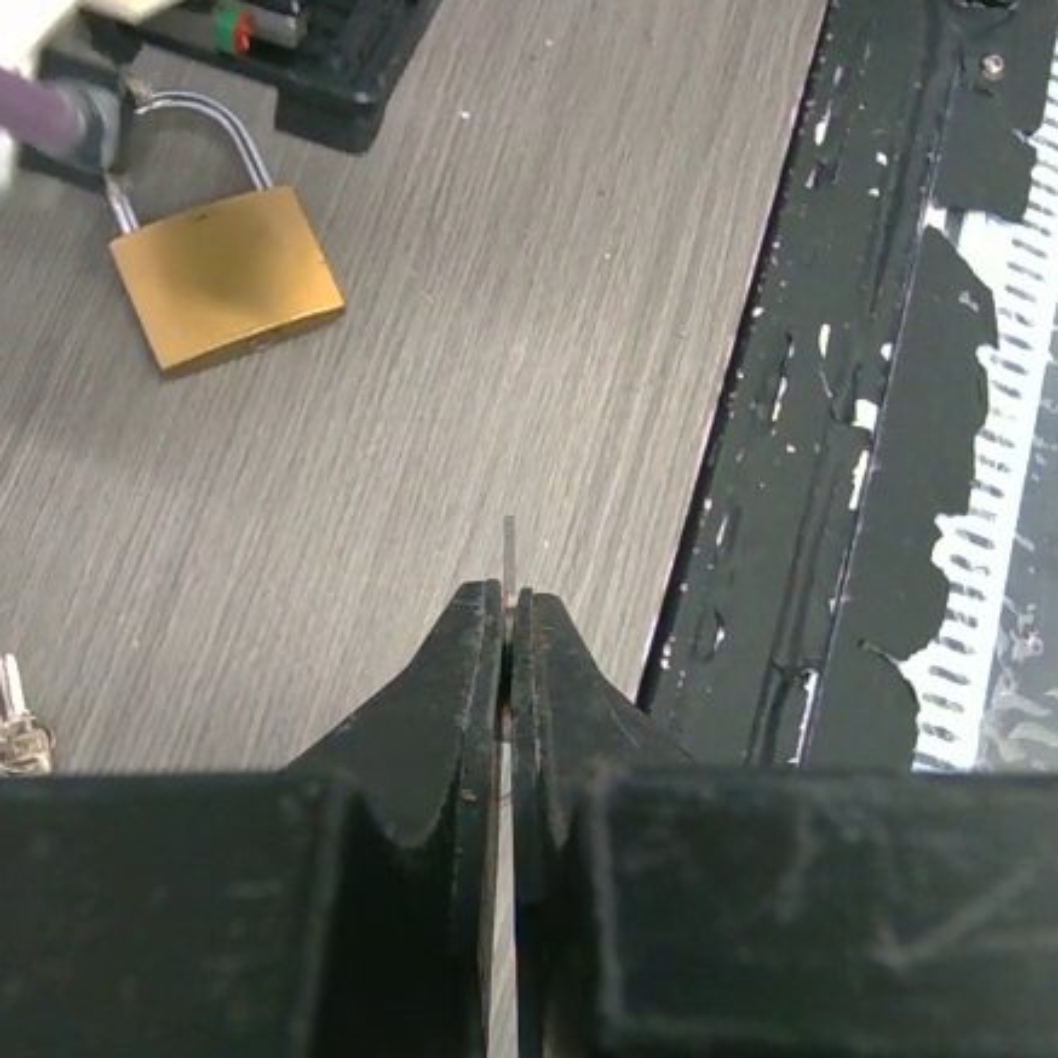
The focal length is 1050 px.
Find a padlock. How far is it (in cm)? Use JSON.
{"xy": [223, 265], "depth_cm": 35.6}
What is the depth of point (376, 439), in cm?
37.2
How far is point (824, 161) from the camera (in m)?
0.43
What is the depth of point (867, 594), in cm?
39.4
